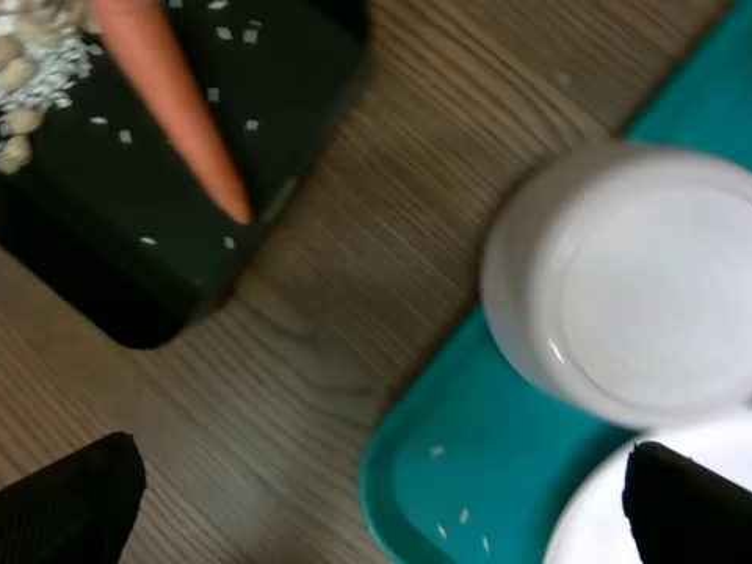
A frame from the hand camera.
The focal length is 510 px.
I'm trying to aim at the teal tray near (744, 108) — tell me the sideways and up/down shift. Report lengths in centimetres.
15.3 right, 4.5 up
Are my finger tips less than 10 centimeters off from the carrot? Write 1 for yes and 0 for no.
0
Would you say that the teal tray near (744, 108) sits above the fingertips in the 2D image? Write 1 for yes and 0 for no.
1
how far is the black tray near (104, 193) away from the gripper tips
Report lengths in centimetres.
24.0
